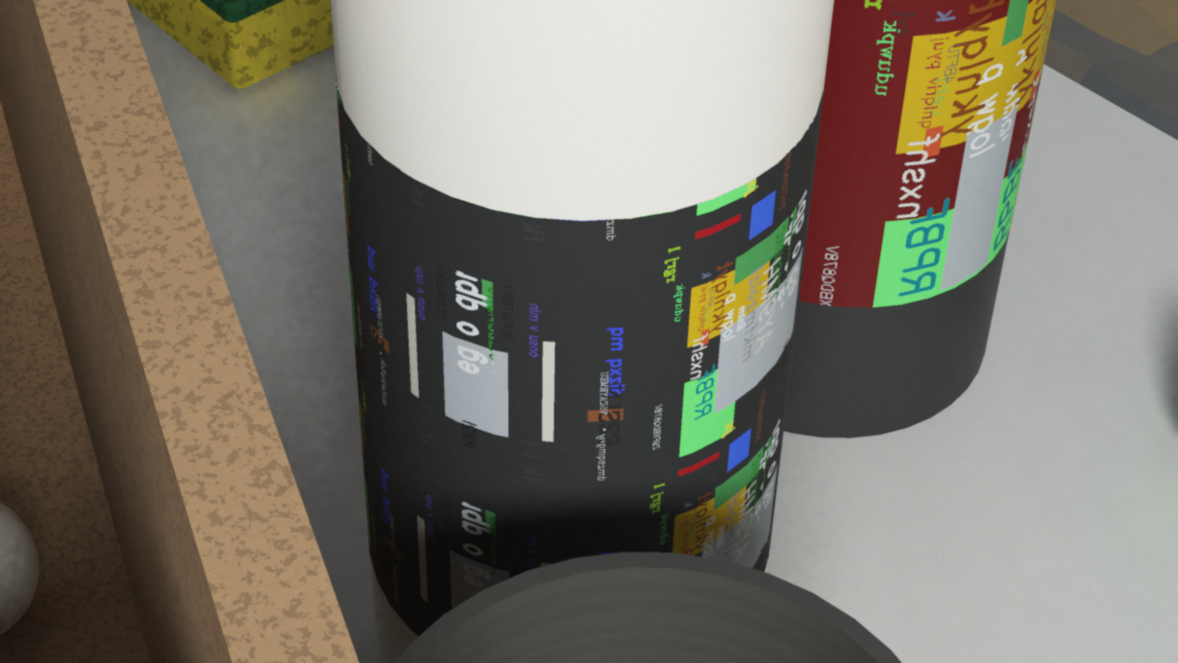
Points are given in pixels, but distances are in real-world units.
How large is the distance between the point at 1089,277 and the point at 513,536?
22.0cm

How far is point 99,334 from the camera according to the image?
35.1 cm

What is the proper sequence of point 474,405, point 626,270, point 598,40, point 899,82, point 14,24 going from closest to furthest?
point 598,40 < point 626,270 < point 474,405 < point 14,24 < point 899,82

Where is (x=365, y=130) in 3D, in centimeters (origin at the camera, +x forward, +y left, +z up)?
(33.1, 3.3, 3.0)

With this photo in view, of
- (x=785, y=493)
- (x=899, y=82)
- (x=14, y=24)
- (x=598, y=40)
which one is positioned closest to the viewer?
(x=598, y=40)

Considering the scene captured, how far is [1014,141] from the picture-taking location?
0.459 m

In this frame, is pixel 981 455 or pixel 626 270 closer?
pixel 626 270

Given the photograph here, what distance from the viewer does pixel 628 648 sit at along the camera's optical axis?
0.342 metres

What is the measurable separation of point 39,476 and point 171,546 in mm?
196

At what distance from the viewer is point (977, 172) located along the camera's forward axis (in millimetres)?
454

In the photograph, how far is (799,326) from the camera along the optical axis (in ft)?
1.563

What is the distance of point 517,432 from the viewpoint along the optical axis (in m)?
0.352

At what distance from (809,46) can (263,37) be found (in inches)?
11.09

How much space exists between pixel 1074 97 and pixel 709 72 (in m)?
0.305

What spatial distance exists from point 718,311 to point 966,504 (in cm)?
16.0

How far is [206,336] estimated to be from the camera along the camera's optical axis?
273mm

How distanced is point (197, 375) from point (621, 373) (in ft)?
0.299

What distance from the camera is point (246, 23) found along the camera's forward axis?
57.1 cm

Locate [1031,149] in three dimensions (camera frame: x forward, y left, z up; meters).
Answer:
(0.574, -0.114, 0.047)

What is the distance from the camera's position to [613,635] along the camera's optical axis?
340 mm

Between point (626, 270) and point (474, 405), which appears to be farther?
point (474, 405)

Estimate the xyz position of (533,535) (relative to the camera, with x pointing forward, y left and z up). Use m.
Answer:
(0.368, 0.009, -0.034)

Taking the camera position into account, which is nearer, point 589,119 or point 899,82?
point 589,119
